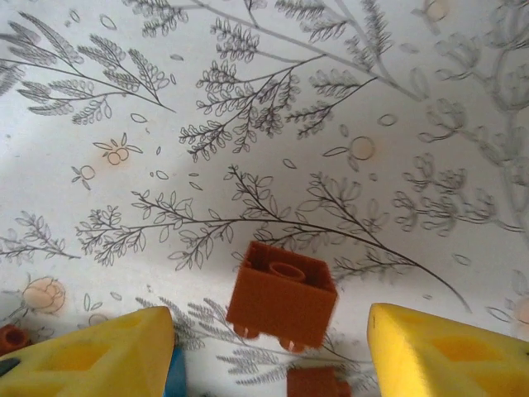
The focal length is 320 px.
### open gripper how much for the orange-brown lego at [285, 295]? Reply in plain English.
Maybe 0.030 m.

### The orange-brown lego at [285, 295] is how far from the camera? Reply in plain English.
I'd say 0.099 m.

